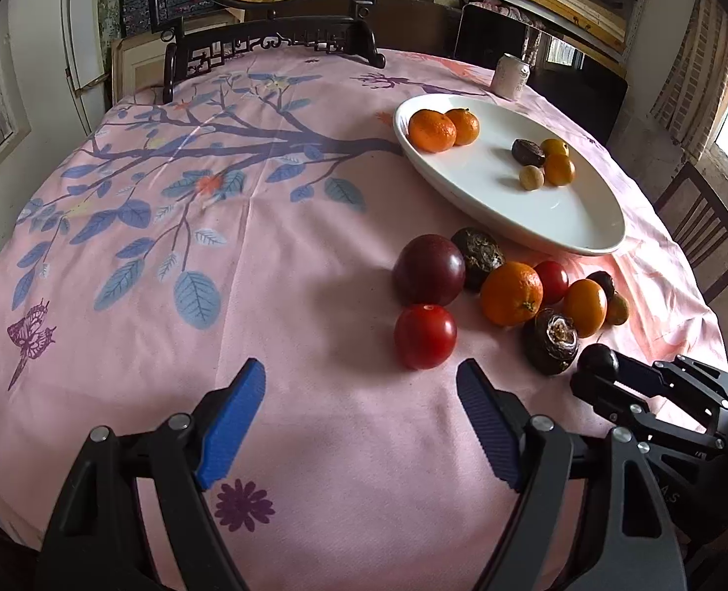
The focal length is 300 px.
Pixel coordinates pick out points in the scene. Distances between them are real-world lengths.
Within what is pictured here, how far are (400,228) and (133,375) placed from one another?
0.627 ft

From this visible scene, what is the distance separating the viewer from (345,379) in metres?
0.14

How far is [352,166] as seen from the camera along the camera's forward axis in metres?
0.24

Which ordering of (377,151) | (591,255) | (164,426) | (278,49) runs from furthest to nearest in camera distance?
(278,49) > (377,151) > (591,255) > (164,426)

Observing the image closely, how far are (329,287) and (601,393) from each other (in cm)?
17.2

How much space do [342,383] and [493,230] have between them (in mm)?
158

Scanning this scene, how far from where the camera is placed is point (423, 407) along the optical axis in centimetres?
14.1

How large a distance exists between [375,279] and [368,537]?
13.9 centimetres

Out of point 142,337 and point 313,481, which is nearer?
point 313,481

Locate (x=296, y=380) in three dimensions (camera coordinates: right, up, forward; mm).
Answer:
(-33, -41, 141)

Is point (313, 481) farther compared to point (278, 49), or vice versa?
point (278, 49)

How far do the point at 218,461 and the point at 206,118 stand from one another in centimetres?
36.1

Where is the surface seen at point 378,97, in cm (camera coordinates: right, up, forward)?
(1.9, 24.5, 31.9)

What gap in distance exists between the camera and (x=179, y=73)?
329mm

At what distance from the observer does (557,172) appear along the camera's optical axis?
251 millimetres

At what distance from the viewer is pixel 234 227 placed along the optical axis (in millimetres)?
187

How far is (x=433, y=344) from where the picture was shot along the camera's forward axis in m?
0.14

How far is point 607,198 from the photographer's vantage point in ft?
0.79

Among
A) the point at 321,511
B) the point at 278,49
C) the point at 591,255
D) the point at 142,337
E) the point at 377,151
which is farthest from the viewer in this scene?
the point at 278,49

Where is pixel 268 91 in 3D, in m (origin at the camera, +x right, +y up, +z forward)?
(-0.126, 0.270, 0.322)

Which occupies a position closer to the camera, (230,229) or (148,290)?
(148,290)

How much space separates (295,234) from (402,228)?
0.07 m

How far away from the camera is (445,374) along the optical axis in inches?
5.96
